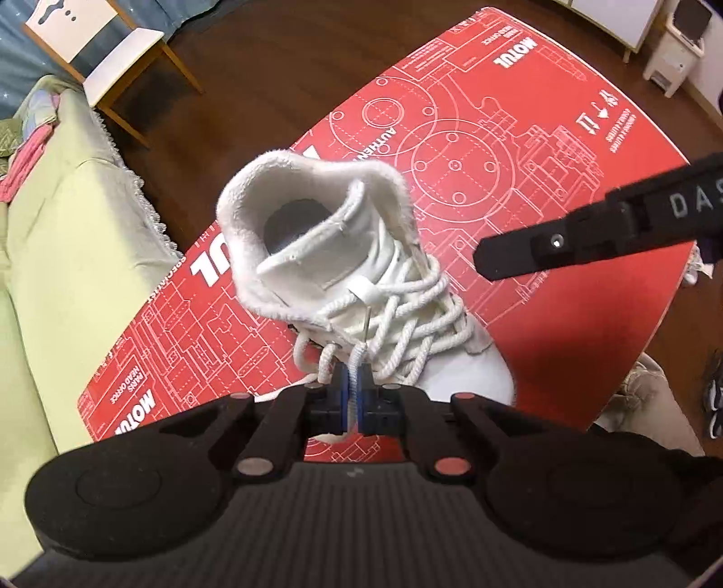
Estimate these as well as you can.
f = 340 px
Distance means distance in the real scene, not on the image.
what is distance between the spot at (522, 316) and the spot at (352, 337)
Answer: 16.9 cm
Give me the depth of the spot at (522, 316).
Answer: 25.8 cm
Does the spot at (563, 138) lie farther from the camera than the spot at (208, 102)?
Answer: no
How far apart are the spot at (271, 230) and the spot at (176, 359) in real space, point to point?
Answer: 17.1 cm
Between the spot at (261, 91) and the spot at (352, 337), which is at greater depth?
Answer: the spot at (261, 91)
Estimate how far from the lens the spot at (271, 230) is.
Answer: 23.9 cm
